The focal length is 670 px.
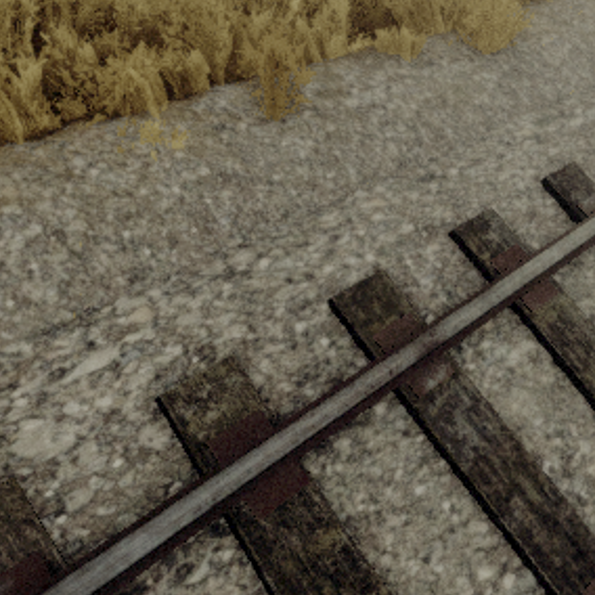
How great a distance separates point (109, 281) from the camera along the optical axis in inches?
130

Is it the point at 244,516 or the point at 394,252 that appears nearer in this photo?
the point at 244,516

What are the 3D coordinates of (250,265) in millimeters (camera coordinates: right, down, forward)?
(-245, -175, 3545)

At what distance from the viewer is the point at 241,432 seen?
2.94 metres

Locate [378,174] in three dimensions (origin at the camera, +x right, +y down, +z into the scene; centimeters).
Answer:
(53, -80, 432)

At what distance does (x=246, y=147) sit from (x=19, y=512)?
2391mm

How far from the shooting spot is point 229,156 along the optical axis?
3964 millimetres

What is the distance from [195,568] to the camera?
268 centimetres

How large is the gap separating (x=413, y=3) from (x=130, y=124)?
297 cm

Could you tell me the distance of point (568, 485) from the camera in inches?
137

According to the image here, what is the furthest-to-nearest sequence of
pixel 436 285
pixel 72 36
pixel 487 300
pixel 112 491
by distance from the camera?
pixel 72 36 > pixel 436 285 > pixel 487 300 > pixel 112 491

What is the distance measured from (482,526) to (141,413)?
1688 mm

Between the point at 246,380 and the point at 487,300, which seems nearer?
the point at 246,380

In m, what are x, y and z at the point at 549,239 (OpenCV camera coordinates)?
(1.67, -0.38, 4.37)

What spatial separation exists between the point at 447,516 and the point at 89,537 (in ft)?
5.25

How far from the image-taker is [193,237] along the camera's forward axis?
360cm

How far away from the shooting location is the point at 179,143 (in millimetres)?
3846

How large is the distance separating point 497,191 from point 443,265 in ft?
2.79

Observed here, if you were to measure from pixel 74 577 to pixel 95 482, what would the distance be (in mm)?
445

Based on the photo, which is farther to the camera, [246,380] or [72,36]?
[72,36]

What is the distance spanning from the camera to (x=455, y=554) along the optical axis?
10.1ft

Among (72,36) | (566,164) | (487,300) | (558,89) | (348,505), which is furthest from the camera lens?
(558,89)

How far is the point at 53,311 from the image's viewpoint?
314 cm
